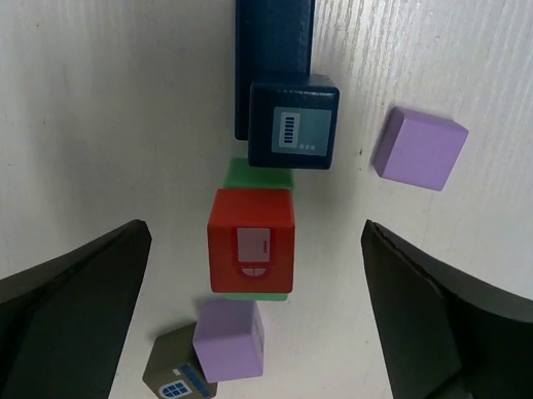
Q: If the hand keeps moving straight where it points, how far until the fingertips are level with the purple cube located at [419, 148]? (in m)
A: ~0.040 m
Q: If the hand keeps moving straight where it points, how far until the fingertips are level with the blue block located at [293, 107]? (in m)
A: ~0.023 m
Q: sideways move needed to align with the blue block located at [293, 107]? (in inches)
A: right 0.5 in
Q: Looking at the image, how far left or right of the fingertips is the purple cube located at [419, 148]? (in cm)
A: right 6.9 cm
